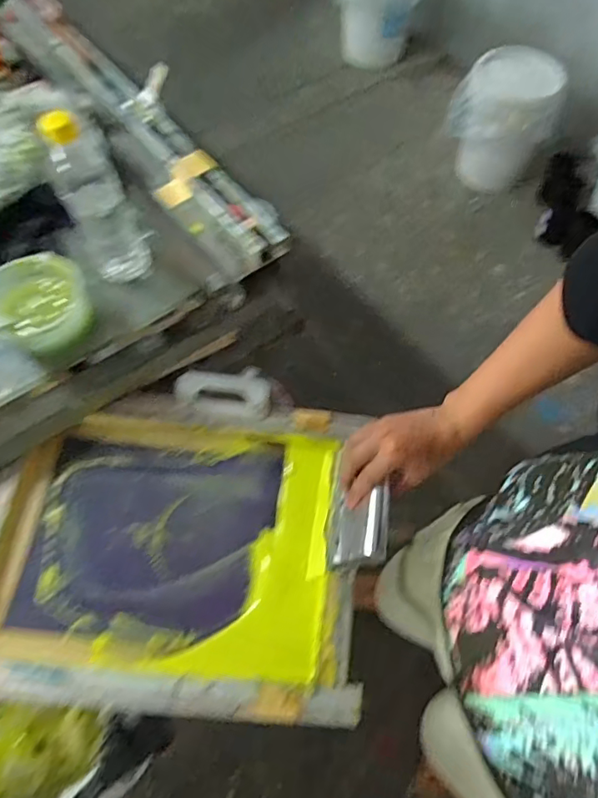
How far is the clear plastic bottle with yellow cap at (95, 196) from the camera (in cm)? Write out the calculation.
Edges: (54, 109), (135, 282)
Physical span ≈ 23.7 cm
Apparent span = √((135 - 54)² + (282 - 109)²) = 191 px
Focal length ≈ 540 px
Depth = focal length · physical span / apparent span = 540 · 23.7 / 191 = 67.0 cm
